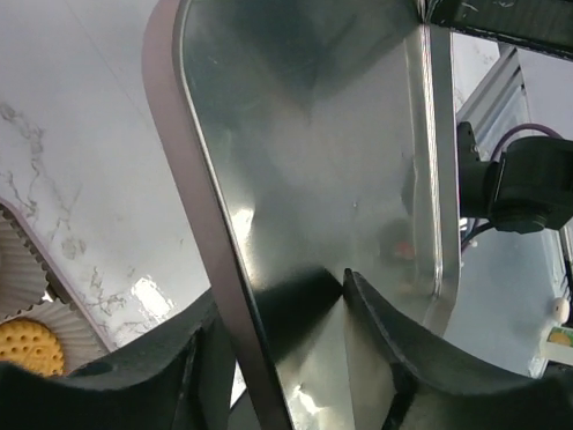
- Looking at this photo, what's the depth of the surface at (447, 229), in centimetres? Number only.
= 25.1
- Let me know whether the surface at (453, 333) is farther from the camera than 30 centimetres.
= Yes.
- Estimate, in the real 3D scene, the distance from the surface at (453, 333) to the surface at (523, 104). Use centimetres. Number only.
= 38.6
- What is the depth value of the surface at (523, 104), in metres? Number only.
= 0.702
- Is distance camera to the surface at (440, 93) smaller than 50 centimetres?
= Yes.
